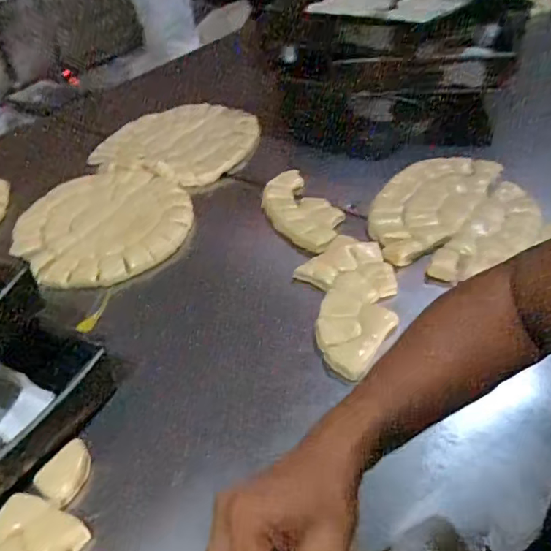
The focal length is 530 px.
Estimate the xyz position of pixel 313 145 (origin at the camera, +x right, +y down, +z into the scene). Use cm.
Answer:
(6.5, -22.5, 91.6)

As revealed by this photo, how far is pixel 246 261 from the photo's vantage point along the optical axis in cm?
77.0

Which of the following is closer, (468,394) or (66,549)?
(468,394)

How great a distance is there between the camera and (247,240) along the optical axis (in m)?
0.799

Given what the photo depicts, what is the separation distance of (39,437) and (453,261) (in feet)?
1.813

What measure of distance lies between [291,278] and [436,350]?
1.263 feet

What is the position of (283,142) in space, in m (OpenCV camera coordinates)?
(0.014, -0.238, 0.943)

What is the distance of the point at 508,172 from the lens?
2.976 ft

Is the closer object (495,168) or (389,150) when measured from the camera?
(495,168)

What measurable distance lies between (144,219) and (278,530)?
660 millimetres

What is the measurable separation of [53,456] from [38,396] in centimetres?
7.8

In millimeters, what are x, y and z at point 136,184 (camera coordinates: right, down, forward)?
(-255, -167, 967)

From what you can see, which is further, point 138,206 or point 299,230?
point 138,206

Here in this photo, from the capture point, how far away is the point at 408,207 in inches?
33.33

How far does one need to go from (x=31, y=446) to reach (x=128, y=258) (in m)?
0.328

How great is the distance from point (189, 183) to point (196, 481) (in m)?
0.577

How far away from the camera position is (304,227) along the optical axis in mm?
821

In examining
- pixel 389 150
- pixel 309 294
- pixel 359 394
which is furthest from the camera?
pixel 389 150

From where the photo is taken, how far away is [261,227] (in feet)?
2.705

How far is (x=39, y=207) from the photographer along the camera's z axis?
0.896 metres

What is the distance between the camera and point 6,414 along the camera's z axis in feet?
2.008

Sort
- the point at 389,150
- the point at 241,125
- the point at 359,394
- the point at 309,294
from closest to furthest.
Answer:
the point at 359,394, the point at 309,294, the point at 389,150, the point at 241,125

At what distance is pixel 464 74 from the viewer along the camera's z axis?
100.4 cm
